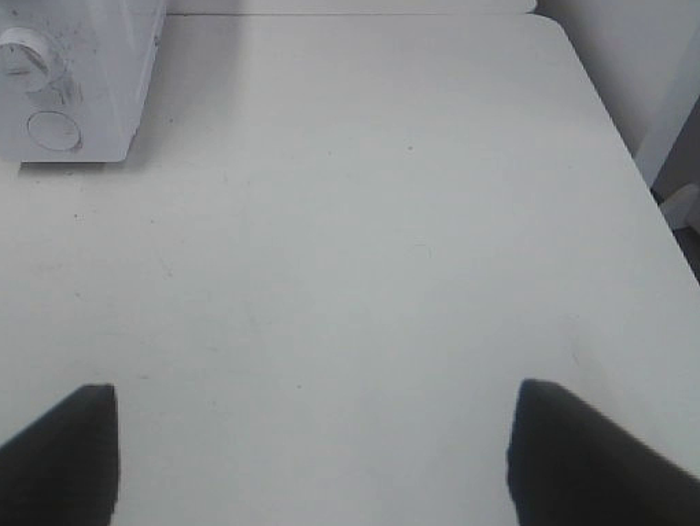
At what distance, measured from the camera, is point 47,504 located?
8.8 centimetres

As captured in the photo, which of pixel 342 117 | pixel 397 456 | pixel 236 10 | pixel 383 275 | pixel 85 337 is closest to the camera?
pixel 397 456

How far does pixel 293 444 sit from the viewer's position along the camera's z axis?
0.38 meters

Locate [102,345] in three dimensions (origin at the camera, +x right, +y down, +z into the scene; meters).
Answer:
(-0.154, 0.051, 0.420)

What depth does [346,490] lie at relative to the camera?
14.41 inches

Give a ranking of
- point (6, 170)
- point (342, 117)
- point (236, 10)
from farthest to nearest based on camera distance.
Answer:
point (236, 10) > point (342, 117) > point (6, 170)

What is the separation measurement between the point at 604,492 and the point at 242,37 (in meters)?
0.64

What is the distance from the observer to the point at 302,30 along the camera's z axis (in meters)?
0.68

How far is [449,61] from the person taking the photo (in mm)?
652

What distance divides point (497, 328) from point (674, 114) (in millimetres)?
271

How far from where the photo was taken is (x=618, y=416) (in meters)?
0.41

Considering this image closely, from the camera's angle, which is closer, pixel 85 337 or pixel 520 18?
pixel 85 337

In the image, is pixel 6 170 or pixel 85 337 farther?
pixel 6 170

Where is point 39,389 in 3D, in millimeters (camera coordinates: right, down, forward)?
(-182, 74, 397)

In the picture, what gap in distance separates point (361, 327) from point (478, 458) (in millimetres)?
106

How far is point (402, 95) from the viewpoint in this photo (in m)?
0.61

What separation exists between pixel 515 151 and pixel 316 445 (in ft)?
1.01

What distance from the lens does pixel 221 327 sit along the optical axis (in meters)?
0.43

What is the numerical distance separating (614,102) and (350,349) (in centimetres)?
38.2

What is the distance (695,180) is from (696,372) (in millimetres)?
1097

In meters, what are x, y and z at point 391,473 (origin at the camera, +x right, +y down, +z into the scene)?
(0.022, 0.113, 0.374)

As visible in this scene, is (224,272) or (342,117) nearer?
(224,272)

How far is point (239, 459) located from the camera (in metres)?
0.38
